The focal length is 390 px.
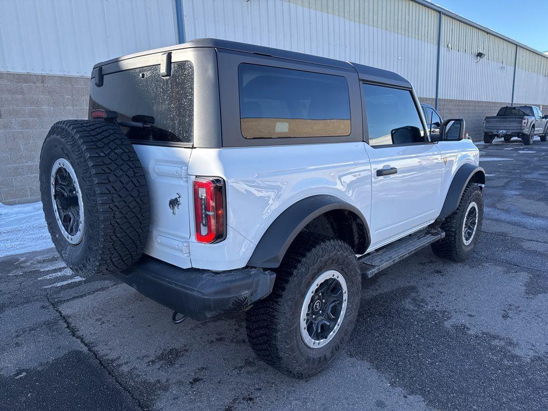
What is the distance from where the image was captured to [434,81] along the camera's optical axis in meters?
18.7

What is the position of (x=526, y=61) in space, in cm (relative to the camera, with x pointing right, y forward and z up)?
(1806, 2812, 1026)

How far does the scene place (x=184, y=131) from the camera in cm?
222

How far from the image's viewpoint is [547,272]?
13.9 feet

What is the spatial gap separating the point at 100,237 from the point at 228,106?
1020mm

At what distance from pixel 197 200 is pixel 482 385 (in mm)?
2099

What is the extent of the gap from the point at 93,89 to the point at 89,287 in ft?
6.41

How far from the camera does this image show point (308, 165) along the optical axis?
8.29 ft

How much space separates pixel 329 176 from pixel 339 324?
3.35 ft

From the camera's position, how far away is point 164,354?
2834 mm

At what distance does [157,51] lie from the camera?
2461mm

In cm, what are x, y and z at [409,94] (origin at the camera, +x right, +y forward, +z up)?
(132, 383, 108)

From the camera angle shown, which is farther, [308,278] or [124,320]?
[124,320]

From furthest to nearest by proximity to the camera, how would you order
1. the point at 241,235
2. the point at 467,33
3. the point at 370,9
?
1. the point at 467,33
2. the point at 370,9
3. the point at 241,235

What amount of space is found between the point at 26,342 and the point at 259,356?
187 centimetres

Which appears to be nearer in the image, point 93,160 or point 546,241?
point 93,160

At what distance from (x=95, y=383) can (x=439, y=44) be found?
2031cm

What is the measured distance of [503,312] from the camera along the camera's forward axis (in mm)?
3398

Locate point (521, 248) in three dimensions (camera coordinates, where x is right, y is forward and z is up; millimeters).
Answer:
(3171, 5047, -545)

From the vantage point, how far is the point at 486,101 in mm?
23516

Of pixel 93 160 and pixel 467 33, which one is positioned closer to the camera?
pixel 93 160

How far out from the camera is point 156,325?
321 centimetres

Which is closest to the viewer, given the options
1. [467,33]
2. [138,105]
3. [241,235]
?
[241,235]
